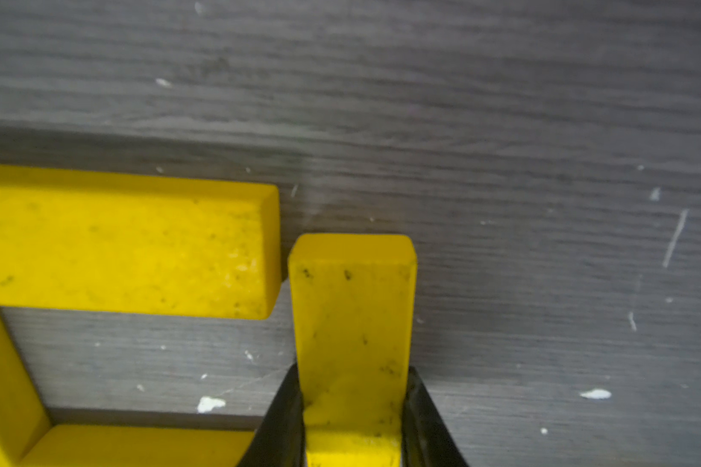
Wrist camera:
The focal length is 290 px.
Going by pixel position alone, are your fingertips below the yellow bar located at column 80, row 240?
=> Yes.
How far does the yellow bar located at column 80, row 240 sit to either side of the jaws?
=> Probably 0.063 m left.
